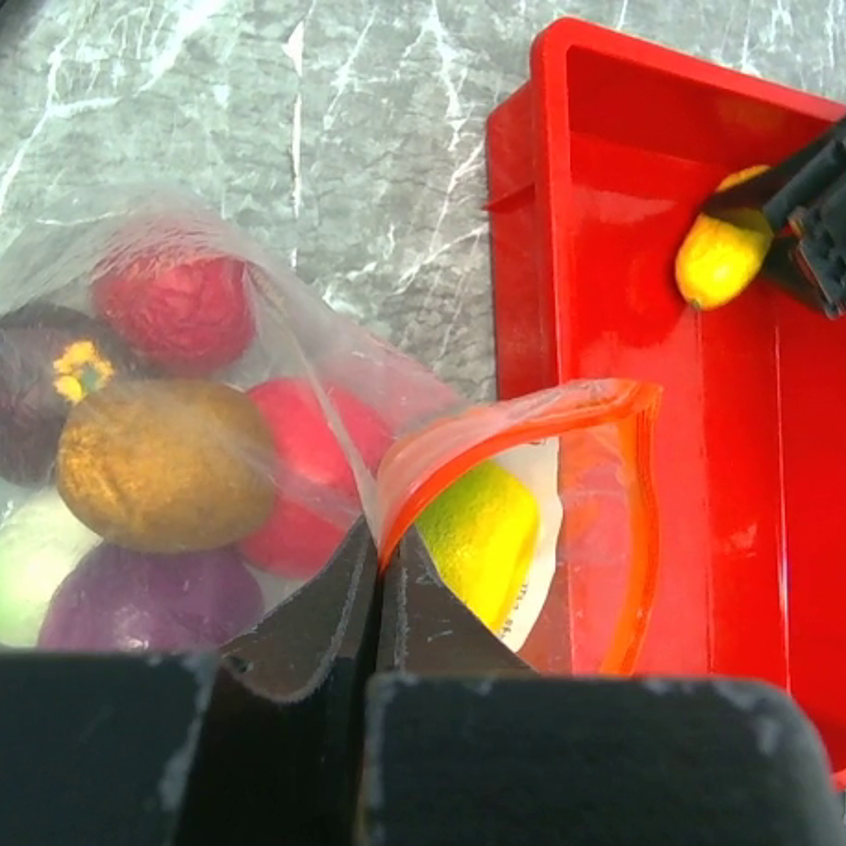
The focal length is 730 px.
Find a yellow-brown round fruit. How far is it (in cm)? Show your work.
Position in the image: (165, 461)
Endpoints: (57, 470), (270, 462)
Apparent size = √((270 − 57)² + (470 − 462)²) = 213 px
Physical size ≈ 7.1 cm
Depth = focal length × physical size ÷ apparent size = 730 × 7.1 ÷ 213 = 24.3 cm
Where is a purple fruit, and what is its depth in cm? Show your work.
Position in the image: (128, 600)
Endpoints: (54, 597), (261, 597)
Apparent size = 261 − 54 = 207 px
Physical size ≈ 6.7 cm
Depth = focal length × physical size ÷ apparent size = 730 × 6.7 ÷ 207 = 23.6 cm
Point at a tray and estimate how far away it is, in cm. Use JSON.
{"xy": [626, 128], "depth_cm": 43.2}
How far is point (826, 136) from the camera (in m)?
0.405
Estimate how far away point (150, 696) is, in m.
0.032
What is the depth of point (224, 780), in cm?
4.1
